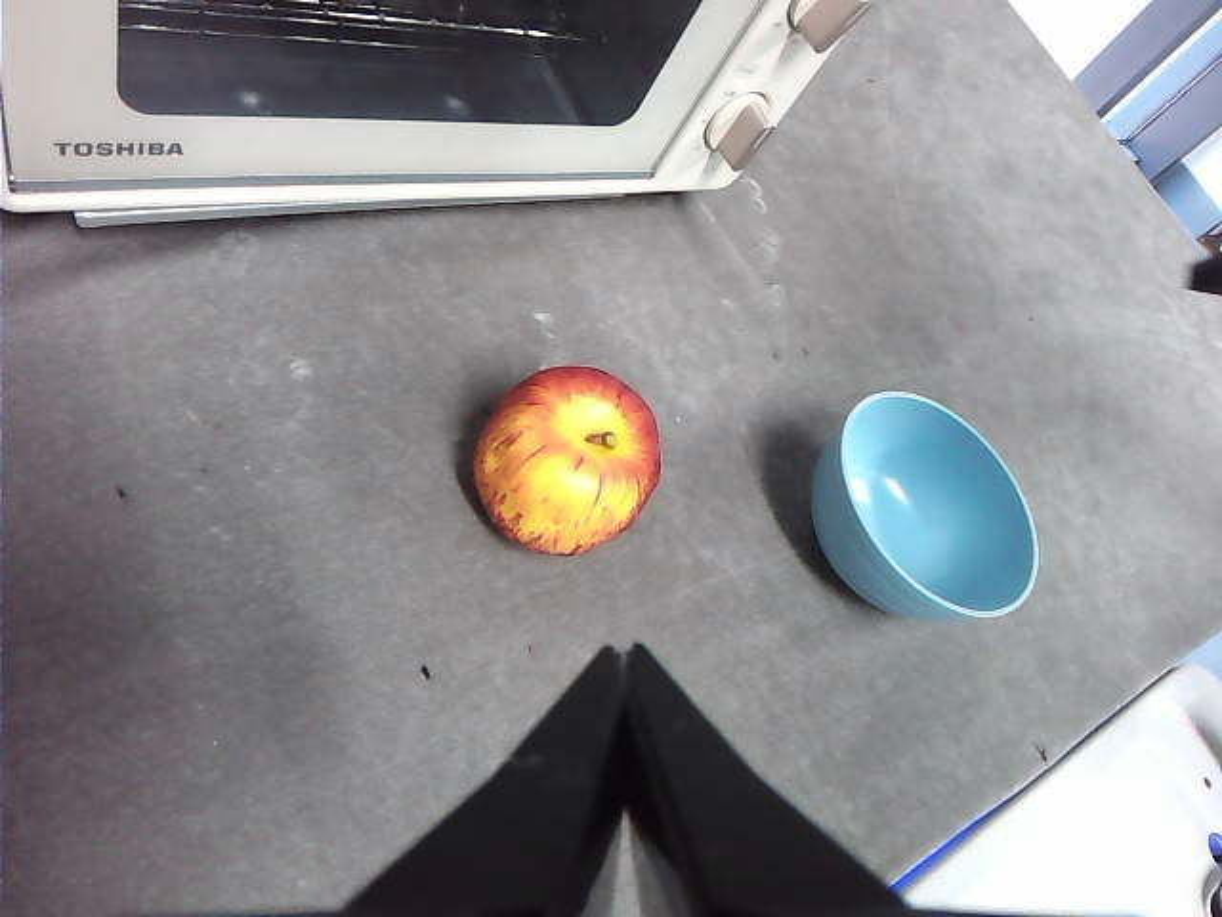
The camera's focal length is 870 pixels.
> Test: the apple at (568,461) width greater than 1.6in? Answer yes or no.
Yes.
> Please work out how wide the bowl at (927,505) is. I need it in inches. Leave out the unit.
4.5
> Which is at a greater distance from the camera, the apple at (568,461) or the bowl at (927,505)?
bowl
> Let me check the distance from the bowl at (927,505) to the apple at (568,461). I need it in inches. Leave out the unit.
9.5
